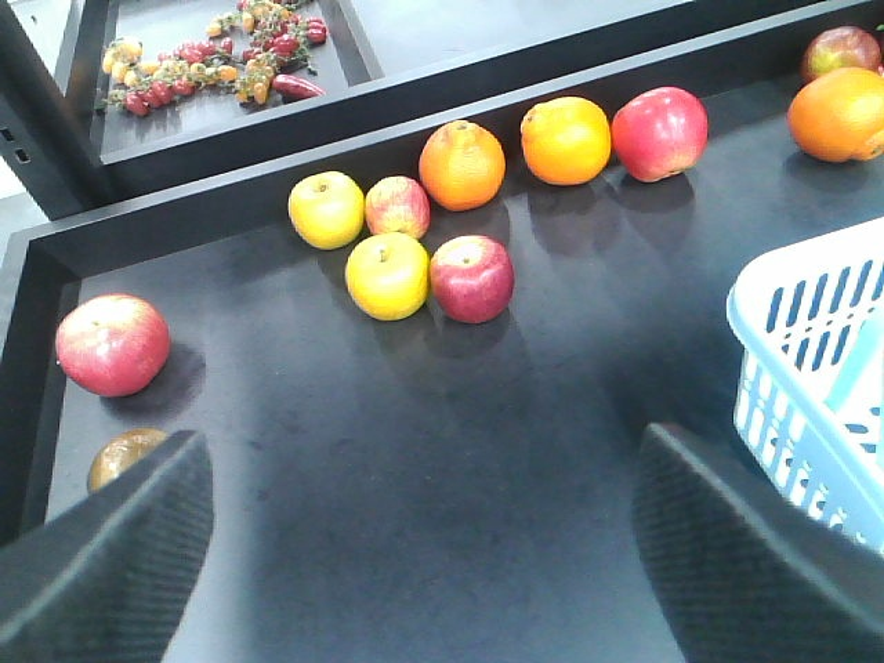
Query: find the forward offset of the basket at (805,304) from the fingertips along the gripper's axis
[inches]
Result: 13.0 in.
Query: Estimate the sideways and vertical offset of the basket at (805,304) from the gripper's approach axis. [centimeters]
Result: Right by 26.3 cm / down by 10.2 cm.
